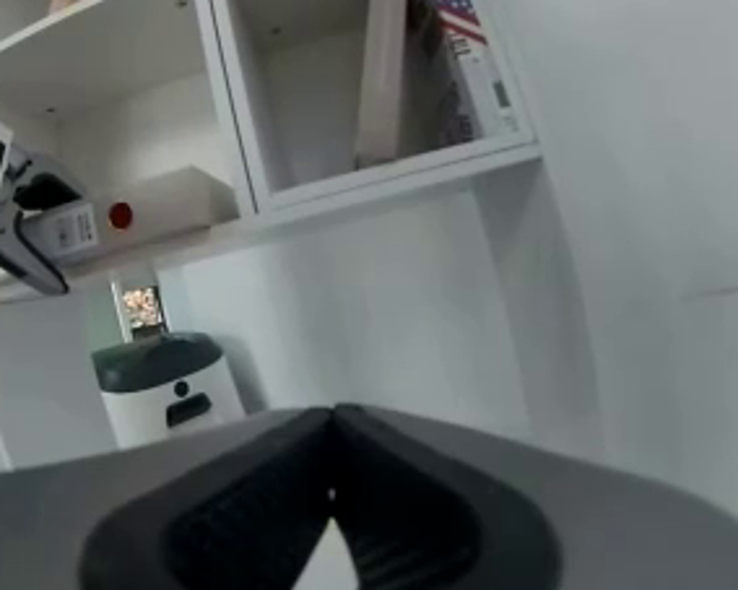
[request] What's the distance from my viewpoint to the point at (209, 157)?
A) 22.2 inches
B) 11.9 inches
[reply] A)
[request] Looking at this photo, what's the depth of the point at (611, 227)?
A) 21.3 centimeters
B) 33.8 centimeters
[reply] B)
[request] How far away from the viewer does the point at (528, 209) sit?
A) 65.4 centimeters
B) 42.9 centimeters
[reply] B)
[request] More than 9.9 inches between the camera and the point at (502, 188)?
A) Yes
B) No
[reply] A)
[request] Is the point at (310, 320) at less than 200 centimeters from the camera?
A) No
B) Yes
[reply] B)
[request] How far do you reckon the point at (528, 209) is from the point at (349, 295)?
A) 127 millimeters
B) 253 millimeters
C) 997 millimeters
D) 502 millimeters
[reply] D)
